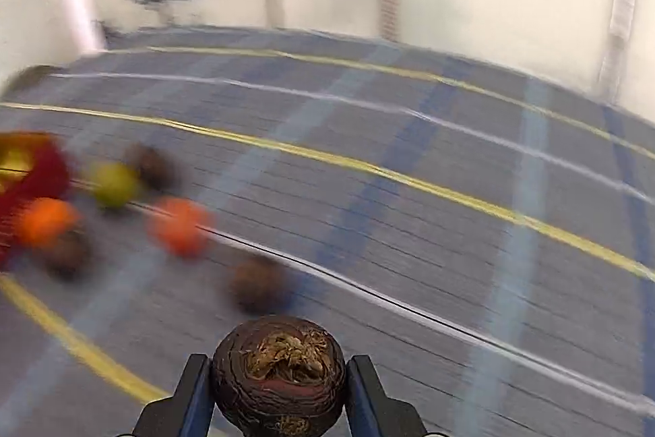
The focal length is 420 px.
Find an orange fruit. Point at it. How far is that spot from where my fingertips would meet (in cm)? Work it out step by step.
Where the fingertips would meet: at (281, 376), depth ≈ 12.9 cm
Orange fruit: at (180, 224), depth ≈ 24.1 cm
Ahead = object depth − fingertip depth = 24.1 − 12.9 = 11.2 cm
Right of the fingertips ≈ -5.8 cm
Down from the fingertips ≈ -5.9 cm
Distance = √(ahead² + right² + down²) = √(11.2² + (-5.8)² + (-5.9)²) = 13.9 cm
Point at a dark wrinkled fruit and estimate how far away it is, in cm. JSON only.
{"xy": [278, 369], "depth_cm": 10.4}
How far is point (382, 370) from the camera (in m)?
0.190
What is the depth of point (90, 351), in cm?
21.0
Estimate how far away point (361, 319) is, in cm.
21.1
